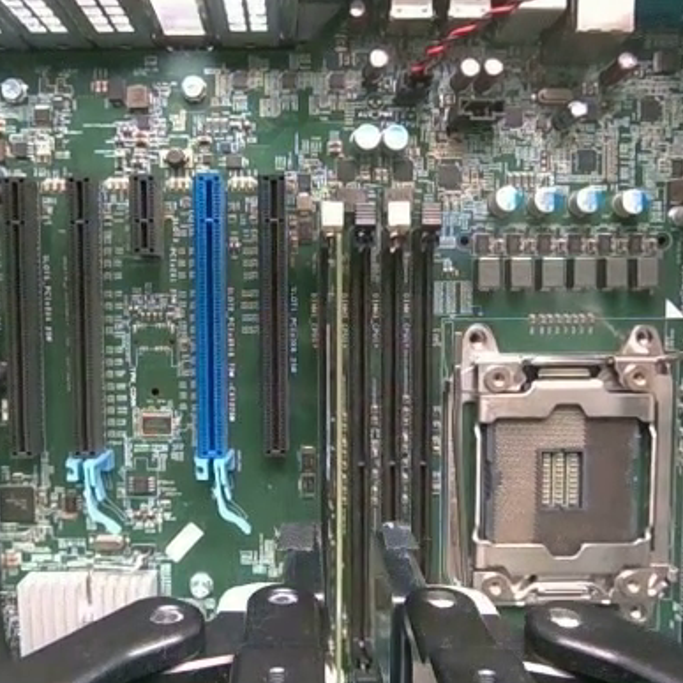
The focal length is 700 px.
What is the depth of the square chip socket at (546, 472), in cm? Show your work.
Actual span ≈ 7.6 cm
Edges: (448, 471), (670, 474)
Span in pixels = √((670 − 448)² + (474 − 471)²) = 222 px
Distance = focal length × actual span ÷ span in pixels = 700 × 7.6 ÷ 222 = 24.0 cm
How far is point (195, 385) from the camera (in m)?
0.233
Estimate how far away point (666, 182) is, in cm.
23.2
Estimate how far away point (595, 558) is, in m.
0.232
